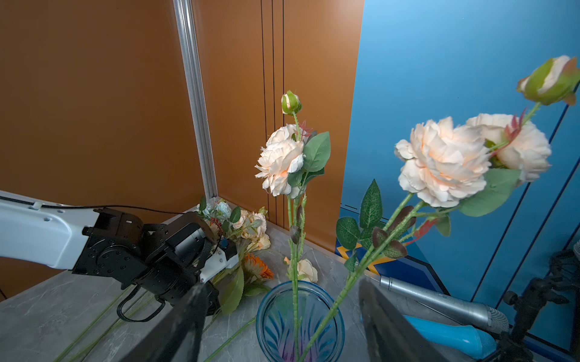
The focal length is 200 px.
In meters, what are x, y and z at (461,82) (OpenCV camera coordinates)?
(0.319, -0.158, 0.364)

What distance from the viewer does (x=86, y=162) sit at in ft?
1.958

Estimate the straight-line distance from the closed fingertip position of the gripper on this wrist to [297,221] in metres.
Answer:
0.195

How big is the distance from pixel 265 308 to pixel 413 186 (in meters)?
0.211

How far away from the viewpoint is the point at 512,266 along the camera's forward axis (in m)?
0.405

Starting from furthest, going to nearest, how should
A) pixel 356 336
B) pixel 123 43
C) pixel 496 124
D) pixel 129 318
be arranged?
pixel 123 43, pixel 129 318, pixel 356 336, pixel 496 124

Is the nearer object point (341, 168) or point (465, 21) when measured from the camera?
point (465, 21)

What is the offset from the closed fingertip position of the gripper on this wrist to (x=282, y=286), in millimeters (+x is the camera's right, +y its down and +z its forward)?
(-3, 87, 177)

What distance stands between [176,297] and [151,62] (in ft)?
2.234

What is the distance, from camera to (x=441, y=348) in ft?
1.328

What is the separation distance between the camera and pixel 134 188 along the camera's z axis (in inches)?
28.17

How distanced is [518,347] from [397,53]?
1.696 feet

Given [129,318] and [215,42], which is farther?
[215,42]

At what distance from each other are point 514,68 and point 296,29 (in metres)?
0.425

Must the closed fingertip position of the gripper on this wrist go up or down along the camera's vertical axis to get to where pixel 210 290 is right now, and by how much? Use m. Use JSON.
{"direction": "down", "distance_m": 0.150}

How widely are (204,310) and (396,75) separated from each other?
0.490m

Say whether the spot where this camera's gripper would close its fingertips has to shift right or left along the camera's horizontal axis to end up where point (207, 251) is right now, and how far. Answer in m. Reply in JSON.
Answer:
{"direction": "left", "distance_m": 0.135}

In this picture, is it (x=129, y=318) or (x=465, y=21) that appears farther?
(x=129, y=318)

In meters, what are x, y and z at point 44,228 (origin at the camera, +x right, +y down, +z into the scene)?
(-0.279, 0.057, 0.237)

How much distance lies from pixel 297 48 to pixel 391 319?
0.573 metres

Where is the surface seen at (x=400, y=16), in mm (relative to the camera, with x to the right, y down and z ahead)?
(220, -283, 383)

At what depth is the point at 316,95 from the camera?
53.4cm

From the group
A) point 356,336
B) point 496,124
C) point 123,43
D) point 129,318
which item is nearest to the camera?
point 496,124

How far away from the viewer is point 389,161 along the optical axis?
1.575 ft

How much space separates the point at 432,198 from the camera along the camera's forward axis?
17.7cm

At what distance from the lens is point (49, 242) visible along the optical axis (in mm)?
241

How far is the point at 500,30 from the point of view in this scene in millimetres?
319
